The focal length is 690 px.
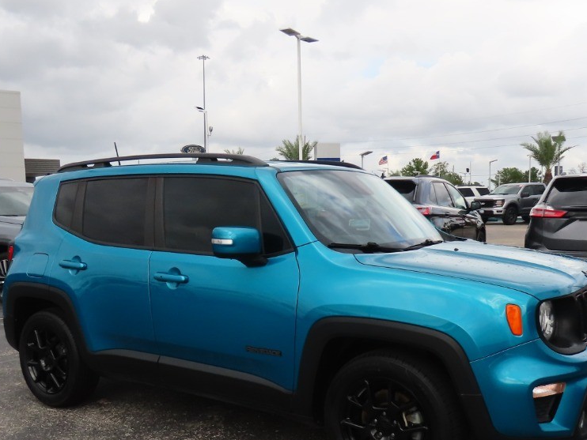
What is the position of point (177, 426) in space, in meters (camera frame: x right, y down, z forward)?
(-0.76, 1.36, 4.45)

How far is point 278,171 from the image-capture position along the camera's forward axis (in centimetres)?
402

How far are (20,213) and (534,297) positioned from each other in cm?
835

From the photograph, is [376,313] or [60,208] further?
[60,208]

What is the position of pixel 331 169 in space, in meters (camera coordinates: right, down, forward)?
(0.24, -0.32, 4.46)

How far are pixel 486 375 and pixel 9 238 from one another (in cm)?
762

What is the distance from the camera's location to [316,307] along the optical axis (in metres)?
3.42

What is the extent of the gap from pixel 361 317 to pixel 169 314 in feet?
4.35

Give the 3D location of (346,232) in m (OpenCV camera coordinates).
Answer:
(0.30, 0.07, 3.87)

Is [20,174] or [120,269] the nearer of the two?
[120,269]

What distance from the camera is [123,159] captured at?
472 cm

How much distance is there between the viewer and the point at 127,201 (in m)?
4.50

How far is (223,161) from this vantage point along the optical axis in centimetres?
417

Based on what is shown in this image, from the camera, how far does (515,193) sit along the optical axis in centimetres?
2993

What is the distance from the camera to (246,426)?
439cm

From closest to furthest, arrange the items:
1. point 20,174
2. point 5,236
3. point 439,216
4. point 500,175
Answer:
point 5,236, point 439,216, point 20,174, point 500,175

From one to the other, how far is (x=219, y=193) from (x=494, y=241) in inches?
621

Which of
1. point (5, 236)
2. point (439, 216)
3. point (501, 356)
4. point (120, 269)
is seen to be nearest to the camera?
point (501, 356)

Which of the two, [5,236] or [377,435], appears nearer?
[377,435]

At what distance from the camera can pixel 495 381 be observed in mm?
2964

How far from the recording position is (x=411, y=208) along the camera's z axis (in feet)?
15.7

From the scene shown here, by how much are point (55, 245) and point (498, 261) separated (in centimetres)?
296

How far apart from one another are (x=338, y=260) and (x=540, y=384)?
1149 millimetres
